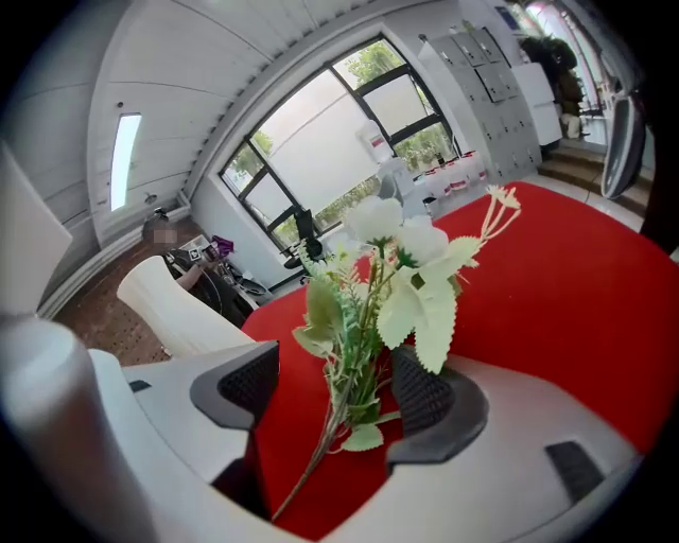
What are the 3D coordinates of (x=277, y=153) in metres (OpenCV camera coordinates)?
(-0.978, -1.892, 2.242)

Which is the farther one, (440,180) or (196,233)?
(196,233)

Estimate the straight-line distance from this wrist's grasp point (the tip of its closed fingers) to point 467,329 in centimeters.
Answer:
13.1

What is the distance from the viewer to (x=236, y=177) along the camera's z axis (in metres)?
2.532

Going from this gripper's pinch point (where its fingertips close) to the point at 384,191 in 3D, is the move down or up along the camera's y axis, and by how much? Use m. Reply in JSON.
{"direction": "up", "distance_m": 0.783}

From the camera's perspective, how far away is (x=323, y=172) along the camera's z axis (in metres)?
2.367

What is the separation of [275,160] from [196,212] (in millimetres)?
2095

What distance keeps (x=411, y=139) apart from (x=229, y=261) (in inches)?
165.55

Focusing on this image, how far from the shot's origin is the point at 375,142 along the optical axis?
4.827 feet

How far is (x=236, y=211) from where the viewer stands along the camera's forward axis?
2597 millimetres

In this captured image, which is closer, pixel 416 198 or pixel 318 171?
pixel 416 198

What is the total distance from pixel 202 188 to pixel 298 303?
142.81 inches

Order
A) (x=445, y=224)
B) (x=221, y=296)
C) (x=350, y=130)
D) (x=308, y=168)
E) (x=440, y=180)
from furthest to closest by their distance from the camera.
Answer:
(x=308, y=168) → (x=350, y=130) → (x=440, y=180) → (x=221, y=296) → (x=445, y=224)

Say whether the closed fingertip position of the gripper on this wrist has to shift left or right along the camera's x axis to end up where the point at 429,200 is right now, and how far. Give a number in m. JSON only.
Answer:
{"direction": "right", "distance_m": 1.154}

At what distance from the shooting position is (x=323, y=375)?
0.565 ft

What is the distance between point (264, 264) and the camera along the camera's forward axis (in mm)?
3183

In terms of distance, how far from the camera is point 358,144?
6.780ft

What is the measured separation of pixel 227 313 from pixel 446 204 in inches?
101.89

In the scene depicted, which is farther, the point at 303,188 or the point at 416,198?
the point at 303,188

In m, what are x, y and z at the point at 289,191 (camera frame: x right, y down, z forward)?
(-0.810, -1.298, 2.533)

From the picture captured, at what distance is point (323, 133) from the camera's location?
6.614ft

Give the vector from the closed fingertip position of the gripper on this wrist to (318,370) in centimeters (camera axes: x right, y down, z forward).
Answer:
(-1.6, 7.8, 7.6)

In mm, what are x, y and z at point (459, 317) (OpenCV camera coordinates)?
(124, 51, 134)

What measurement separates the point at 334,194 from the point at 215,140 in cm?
219.5

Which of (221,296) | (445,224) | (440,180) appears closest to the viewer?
(445,224)

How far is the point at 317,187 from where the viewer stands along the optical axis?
251.3 cm

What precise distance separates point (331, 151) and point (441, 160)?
1.600m
